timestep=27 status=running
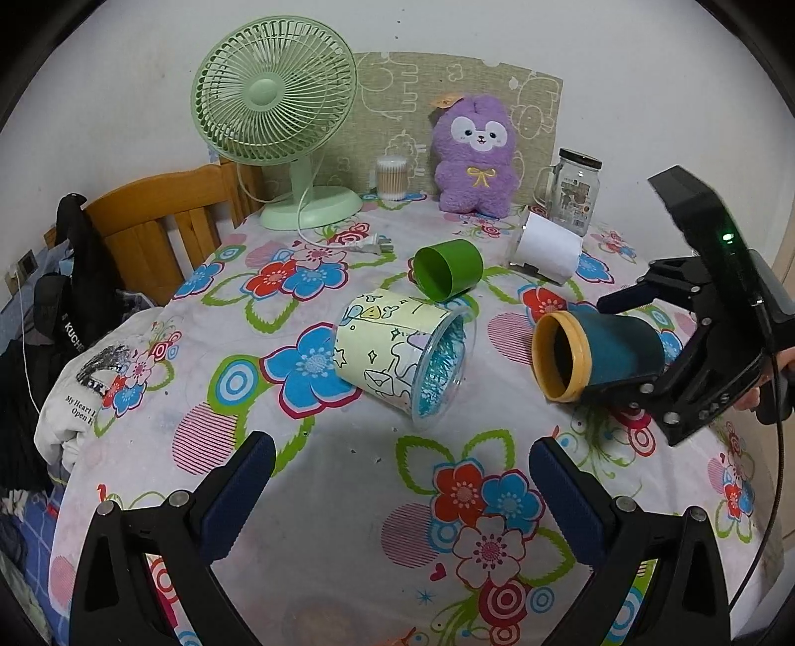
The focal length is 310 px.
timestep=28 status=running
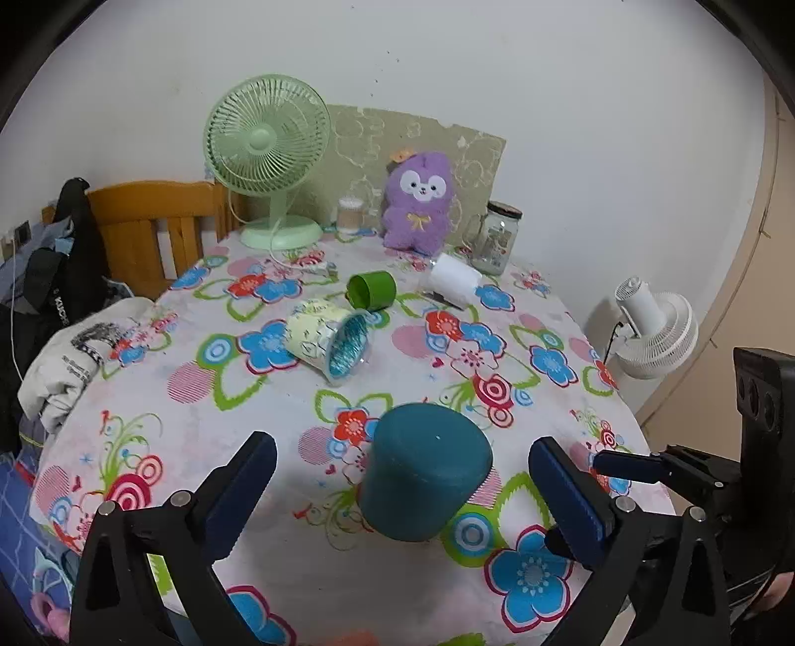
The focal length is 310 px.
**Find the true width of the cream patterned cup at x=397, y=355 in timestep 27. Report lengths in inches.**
Approximately 2.4 inches.

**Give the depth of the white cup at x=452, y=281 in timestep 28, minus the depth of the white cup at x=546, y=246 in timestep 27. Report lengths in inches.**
5.6 inches.

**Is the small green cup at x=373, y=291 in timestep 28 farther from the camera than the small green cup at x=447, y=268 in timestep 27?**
Yes.

